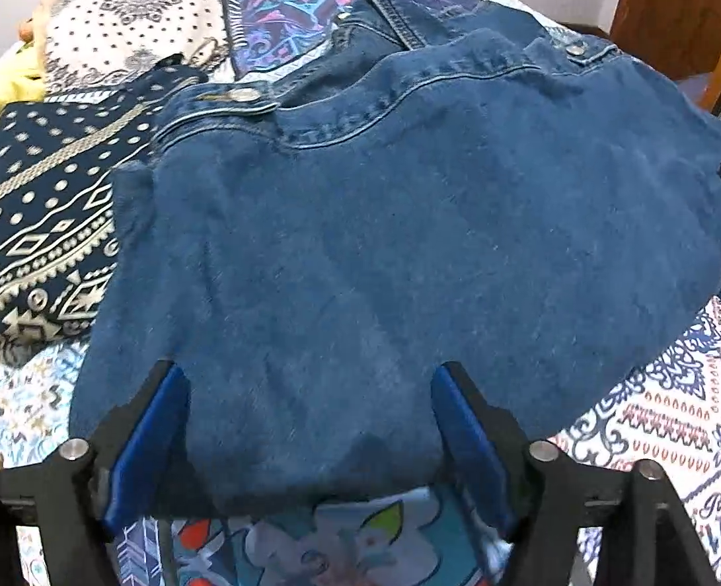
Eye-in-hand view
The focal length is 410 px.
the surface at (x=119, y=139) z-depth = 246 millimeters
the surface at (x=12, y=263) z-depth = 170 millimeters
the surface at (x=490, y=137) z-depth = 187 millimeters
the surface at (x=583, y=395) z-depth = 136 millimeters
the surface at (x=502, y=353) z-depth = 142 millimeters
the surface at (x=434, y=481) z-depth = 130 millimeters
